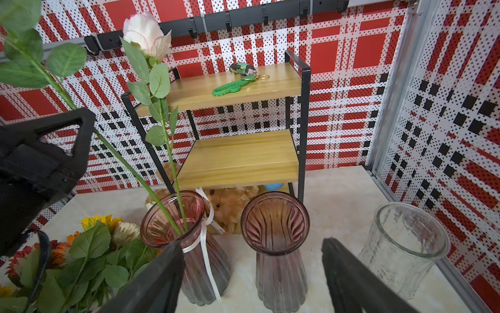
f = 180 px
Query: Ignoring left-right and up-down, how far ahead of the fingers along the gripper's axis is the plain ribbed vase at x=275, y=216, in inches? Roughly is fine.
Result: approx. 6 inches
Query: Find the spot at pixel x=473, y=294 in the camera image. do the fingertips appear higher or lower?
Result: higher
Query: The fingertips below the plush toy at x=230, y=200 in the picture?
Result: yes
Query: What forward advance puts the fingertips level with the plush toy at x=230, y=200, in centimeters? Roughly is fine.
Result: approx. 28 centimeters
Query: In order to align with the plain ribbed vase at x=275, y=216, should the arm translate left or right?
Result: right
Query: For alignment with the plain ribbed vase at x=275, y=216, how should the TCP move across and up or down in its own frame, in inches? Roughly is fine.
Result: right: 1 inch and down: 5 inches
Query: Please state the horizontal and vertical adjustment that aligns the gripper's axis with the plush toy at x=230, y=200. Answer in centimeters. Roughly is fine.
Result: left: 6 centimeters, down: 20 centimeters
